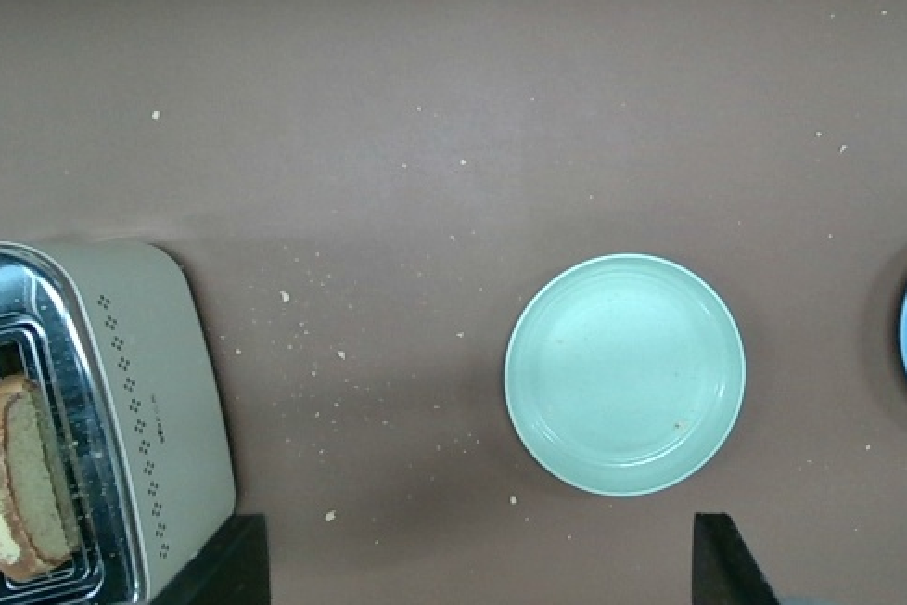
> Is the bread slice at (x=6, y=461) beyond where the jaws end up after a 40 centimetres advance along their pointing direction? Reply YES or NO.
NO
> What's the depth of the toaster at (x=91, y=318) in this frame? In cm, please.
Roughly 41.5 centimetres.
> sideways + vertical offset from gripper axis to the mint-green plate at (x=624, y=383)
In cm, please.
Aligning the claw with the mint-green plate at (x=624, y=383) in gripper coordinates takes 8.9 centimetres to the right and 8.2 centimetres down.
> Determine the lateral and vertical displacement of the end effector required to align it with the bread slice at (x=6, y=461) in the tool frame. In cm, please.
In the gripper's own frame, pointing the fingers straight at the bread slice at (x=6, y=461) calls for a shift of 25.3 centimetres to the left and 5.8 centimetres down.
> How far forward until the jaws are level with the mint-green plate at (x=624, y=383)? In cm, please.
Approximately 43.2 centimetres.
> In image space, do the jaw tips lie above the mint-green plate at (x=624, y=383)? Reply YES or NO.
NO.
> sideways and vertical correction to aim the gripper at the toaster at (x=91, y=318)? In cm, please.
24.4 centimetres to the left and 0.4 centimetres up.
